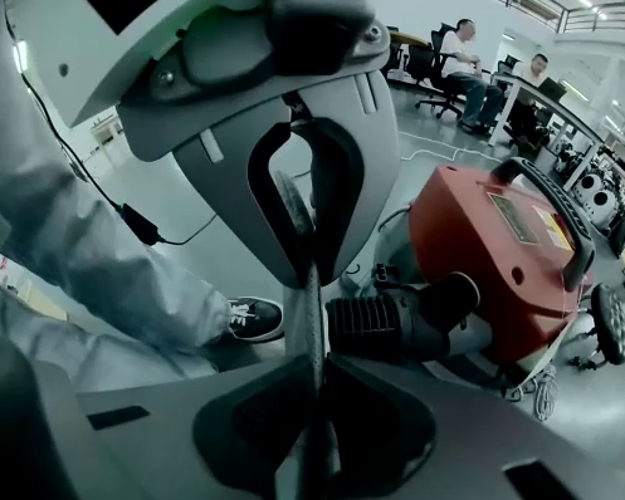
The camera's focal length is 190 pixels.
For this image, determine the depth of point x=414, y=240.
6.1 inches
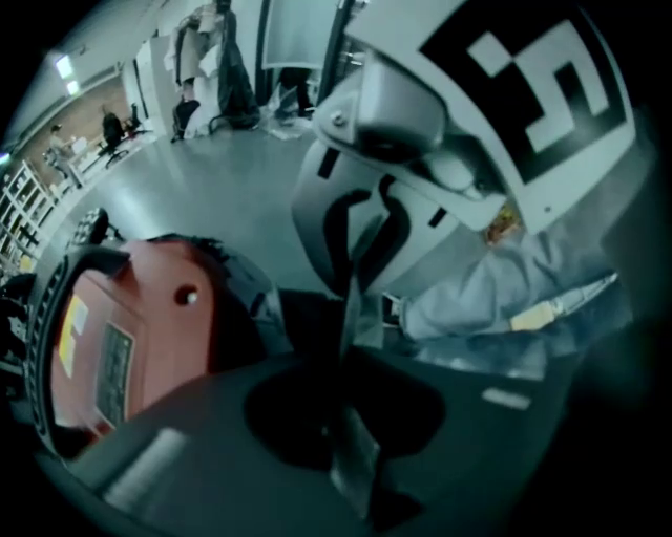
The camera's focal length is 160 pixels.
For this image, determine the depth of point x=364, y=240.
5.3 inches
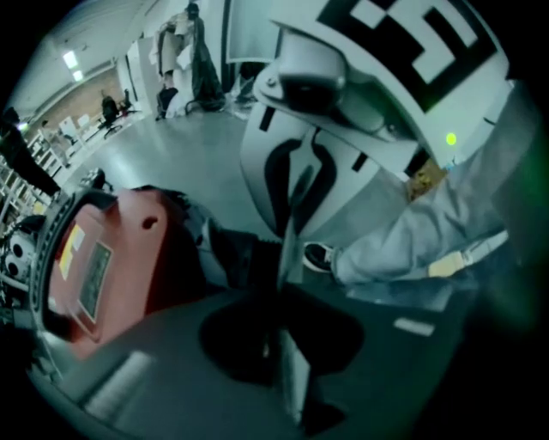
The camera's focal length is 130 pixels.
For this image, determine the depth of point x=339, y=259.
15.2 inches
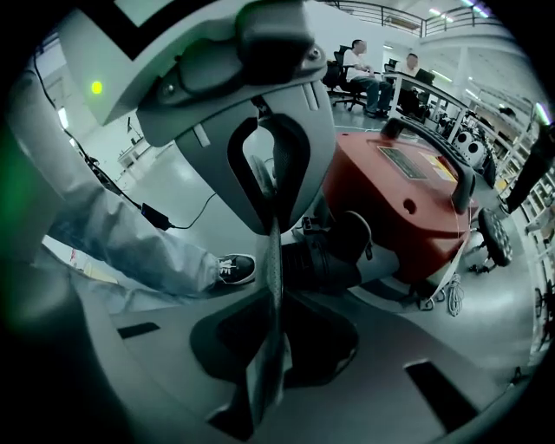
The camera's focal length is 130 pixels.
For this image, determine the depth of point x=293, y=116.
2.7 inches
